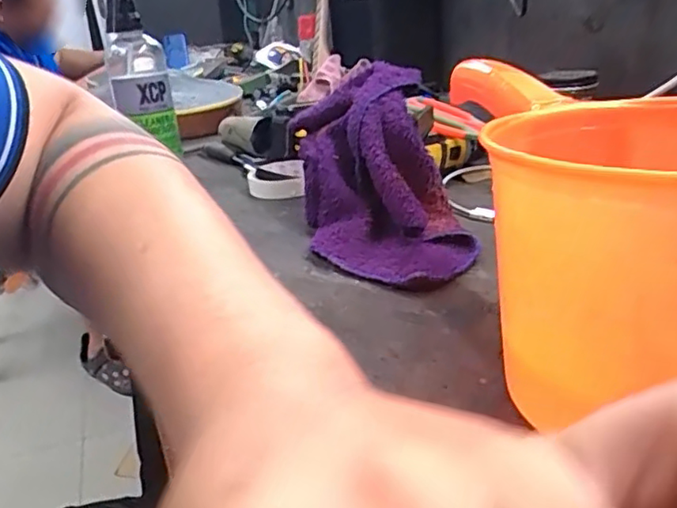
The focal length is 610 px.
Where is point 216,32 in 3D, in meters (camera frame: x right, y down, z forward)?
(-0.441, -0.800, 2.217)

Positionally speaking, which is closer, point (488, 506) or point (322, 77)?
point (488, 506)

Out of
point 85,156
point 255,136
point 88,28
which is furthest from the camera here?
point 88,28

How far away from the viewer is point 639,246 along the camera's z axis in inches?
8.28

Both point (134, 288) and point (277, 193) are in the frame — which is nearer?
point (134, 288)

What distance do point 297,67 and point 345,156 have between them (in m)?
0.87

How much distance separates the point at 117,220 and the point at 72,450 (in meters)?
1.60

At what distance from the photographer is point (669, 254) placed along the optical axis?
205 mm

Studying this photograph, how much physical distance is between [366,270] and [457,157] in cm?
28.7

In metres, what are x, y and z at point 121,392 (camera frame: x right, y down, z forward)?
(-0.595, 0.378, 1.685)

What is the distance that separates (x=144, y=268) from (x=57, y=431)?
1.67 meters

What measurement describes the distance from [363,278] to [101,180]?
0.684 feet

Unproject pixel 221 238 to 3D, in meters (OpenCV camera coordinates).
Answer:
(-0.047, -0.006, 0.250)

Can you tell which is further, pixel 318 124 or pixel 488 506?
pixel 318 124

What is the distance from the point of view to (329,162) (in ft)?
1.71

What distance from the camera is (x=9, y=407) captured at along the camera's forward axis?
1760 mm

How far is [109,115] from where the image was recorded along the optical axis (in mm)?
322

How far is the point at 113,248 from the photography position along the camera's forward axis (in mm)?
254

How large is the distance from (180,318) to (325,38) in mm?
1080

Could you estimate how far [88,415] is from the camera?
1.68 m

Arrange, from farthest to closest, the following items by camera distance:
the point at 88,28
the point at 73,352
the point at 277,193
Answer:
the point at 88,28, the point at 73,352, the point at 277,193

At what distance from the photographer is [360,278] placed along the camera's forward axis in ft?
1.44

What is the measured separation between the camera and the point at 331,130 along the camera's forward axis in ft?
1.76
